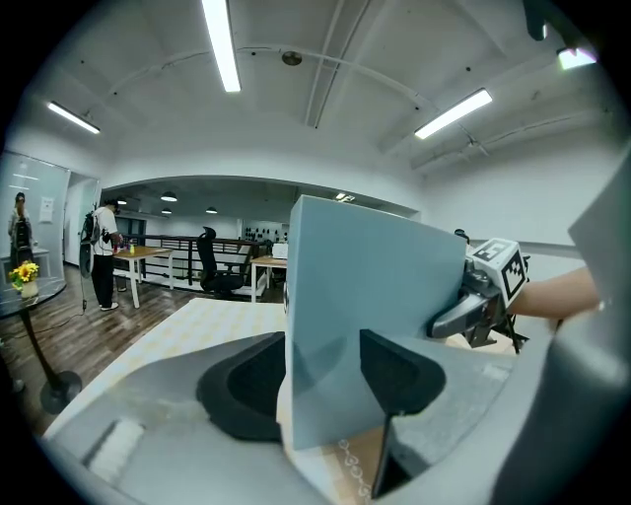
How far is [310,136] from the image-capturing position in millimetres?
2370

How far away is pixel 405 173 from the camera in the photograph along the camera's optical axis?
2.885 metres

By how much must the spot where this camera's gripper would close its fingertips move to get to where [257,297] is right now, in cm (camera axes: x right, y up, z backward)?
(-110.9, -63.8, -232.3)

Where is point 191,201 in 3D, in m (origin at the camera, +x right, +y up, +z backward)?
(-5.094, 2.212, -4.580)

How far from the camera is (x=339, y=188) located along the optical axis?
2.628 meters

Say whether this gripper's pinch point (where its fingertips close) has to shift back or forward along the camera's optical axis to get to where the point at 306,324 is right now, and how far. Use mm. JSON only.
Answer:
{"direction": "back", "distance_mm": 23}

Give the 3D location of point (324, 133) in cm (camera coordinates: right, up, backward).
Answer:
(7.3, 242.6, -241.4)

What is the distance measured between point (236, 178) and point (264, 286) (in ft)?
7.178

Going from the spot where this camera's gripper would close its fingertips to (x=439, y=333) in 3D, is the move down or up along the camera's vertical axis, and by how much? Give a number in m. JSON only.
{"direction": "down", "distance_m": 0.034}

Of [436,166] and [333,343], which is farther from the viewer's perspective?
[436,166]

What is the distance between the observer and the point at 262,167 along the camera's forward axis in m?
2.287

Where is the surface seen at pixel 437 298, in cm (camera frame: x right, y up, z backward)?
(9.7, -3.4, -10.4)

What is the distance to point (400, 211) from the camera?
3.783 meters

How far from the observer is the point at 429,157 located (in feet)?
7.879

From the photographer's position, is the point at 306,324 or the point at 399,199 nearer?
the point at 306,324

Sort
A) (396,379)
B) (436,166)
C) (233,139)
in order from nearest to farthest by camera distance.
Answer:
1. (396,379)
2. (233,139)
3. (436,166)

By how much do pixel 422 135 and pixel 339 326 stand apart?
2752mm

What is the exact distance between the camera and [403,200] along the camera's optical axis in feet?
9.598

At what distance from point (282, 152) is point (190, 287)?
2977 mm

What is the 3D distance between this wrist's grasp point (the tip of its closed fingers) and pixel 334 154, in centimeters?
317.7

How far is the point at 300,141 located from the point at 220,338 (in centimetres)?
312.8

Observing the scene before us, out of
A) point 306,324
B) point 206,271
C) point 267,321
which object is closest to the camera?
point 306,324

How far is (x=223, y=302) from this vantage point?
582mm

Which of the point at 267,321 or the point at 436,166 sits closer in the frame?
the point at 267,321

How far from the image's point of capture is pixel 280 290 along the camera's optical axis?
3088 millimetres

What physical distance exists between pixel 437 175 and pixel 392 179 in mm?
1103

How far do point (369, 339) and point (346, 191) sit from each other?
2962 millimetres
